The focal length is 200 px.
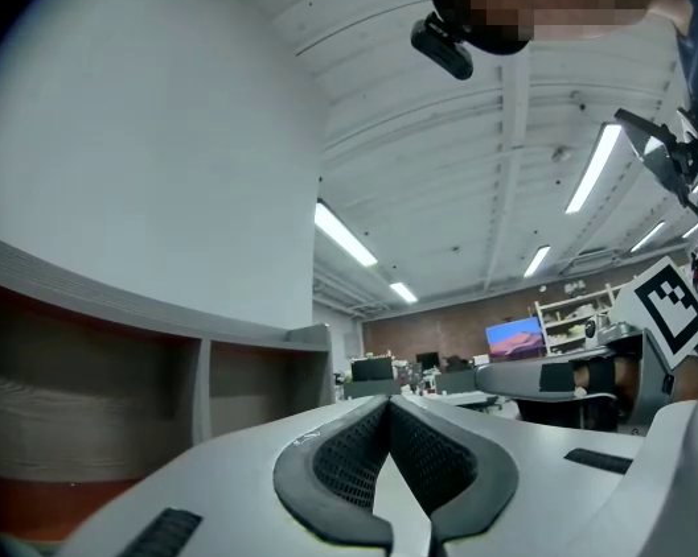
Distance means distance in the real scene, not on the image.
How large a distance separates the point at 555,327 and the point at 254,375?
211.07 inches

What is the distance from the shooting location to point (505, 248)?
2.890 meters

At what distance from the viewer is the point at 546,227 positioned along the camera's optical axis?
7.386ft

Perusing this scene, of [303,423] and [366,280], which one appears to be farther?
[366,280]

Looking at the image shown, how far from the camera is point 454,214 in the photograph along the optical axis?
7.538 ft

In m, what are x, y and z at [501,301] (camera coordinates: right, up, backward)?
(3.566, -0.487, -3.826)

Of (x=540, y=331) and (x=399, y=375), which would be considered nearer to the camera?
(x=399, y=375)

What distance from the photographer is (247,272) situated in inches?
17.47

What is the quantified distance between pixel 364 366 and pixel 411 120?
9.118 ft

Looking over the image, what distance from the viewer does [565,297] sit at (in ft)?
9.812

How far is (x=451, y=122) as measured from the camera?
4.143 feet

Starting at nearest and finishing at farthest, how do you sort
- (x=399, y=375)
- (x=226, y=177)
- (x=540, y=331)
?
1. (x=226, y=177)
2. (x=399, y=375)
3. (x=540, y=331)

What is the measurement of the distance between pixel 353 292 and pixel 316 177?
3569 mm

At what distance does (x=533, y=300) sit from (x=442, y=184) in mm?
3911

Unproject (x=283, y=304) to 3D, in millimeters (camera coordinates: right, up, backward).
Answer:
(-172, -65, -515)

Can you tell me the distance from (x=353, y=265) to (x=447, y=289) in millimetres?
2314

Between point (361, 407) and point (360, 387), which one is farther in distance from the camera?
point (360, 387)

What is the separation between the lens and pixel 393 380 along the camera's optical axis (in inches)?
87.64

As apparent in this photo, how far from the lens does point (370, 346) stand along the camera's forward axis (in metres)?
4.998

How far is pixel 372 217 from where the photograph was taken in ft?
7.942

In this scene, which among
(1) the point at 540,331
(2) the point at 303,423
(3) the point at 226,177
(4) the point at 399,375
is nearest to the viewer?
(2) the point at 303,423

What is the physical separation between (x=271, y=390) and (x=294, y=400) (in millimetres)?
59

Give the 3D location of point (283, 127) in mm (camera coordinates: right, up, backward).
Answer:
(-269, 588, -687)
